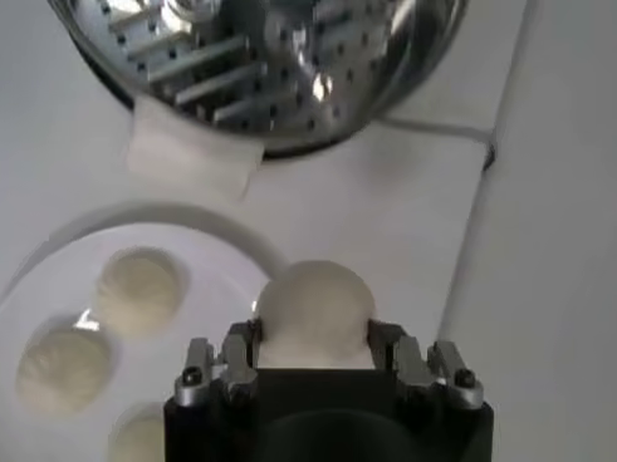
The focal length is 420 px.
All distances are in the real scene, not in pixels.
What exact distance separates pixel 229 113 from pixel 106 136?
0.184 metres

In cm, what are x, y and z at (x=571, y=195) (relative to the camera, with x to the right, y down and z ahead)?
(35.5, -4.8, 57.3)

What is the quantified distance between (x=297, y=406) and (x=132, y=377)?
0.345 metres

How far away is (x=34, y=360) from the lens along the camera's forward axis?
395mm

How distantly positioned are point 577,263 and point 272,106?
0.482 metres

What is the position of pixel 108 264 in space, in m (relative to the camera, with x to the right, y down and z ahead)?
(-0.202, 0.034, 0.413)

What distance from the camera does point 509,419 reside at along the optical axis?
1.782ft

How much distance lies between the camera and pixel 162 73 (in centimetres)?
31.1

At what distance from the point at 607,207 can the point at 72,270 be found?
67.9 centimetres

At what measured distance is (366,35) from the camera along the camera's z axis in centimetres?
34.5

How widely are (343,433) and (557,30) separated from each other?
0.641m

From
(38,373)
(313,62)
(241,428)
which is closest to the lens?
(241,428)

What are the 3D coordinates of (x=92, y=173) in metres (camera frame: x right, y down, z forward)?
(-0.226, -0.060, 0.427)

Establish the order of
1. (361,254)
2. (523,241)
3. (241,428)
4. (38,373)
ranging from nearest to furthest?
(241,428) → (38,373) → (361,254) → (523,241)

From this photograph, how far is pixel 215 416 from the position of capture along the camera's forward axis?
0.138 meters

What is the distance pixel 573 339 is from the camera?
22.47 inches

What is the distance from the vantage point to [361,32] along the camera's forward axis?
34.3 centimetres

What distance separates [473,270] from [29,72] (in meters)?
0.551

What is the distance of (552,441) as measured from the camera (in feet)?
1.833

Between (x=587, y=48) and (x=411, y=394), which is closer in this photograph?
(x=411, y=394)

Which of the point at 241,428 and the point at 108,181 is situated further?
the point at 108,181

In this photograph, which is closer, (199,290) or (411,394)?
(411,394)

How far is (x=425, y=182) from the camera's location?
1.715 feet
